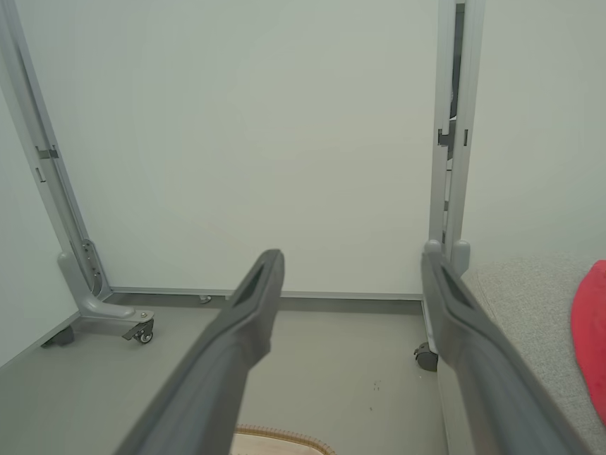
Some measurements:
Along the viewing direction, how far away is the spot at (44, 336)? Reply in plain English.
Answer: The spot at (44, 336) is at a depth of 35.0 inches.
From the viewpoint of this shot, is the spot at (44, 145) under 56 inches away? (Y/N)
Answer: Y.
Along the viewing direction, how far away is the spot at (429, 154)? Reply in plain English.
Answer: From the viewpoint of this photo, the spot at (429, 154) is 29.6 inches away.
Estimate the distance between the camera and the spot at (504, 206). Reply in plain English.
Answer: The spot at (504, 206) appears at a camera distance of 29.6 inches.
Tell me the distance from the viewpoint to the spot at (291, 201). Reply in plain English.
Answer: The image puts the spot at (291, 201) at a depth of 34.2 inches.
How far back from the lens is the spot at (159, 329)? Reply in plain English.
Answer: Relative to the camera, the spot at (159, 329) sits at a depth of 39.7 inches.
